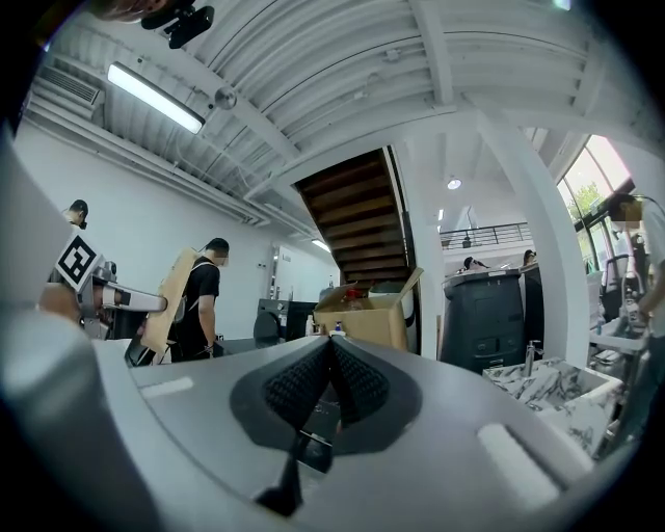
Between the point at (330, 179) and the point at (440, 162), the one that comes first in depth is the point at (330, 179).
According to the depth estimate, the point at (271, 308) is 1.57 m from the camera.
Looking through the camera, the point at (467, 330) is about 0.78 m away.
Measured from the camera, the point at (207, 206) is 2.13 m away.
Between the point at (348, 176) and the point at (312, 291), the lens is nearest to the point at (348, 176).
